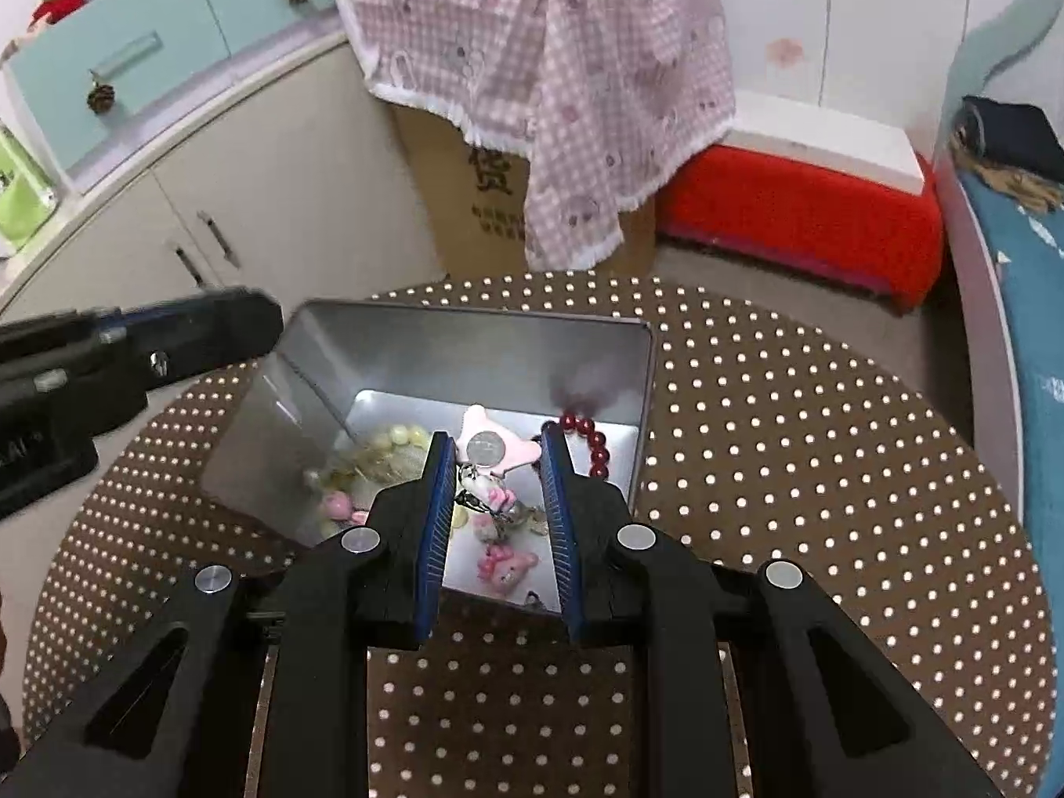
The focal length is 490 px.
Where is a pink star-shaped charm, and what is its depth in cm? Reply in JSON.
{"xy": [495, 449], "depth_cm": 12.5}
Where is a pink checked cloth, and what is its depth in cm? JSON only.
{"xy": [573, 46], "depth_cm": 61.8}
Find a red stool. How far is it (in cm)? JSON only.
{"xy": [800, 215], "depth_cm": 97.4}
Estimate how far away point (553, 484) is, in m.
0.098
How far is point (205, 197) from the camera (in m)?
0.685
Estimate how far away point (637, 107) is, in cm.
80.6
